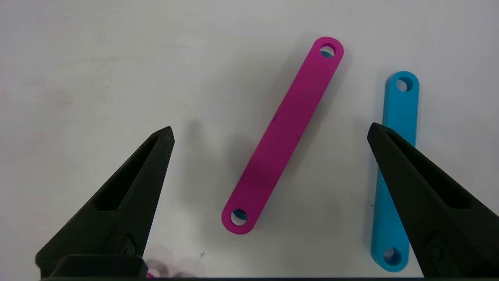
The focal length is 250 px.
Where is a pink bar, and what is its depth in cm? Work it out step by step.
Pixel: (273, 153)
Edges: (231, 231), (333, 38)
Size in the image = √((333 - 231)² + (231 - 38)²) = 218 px
Real size ≈ 12.9 cm
Depth = focal length × real size / size in the image = 250 × 12.9 / 218 = 14.8 cm
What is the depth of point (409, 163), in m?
0.094
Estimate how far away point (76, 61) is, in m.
0.170
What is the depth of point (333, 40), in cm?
15.4
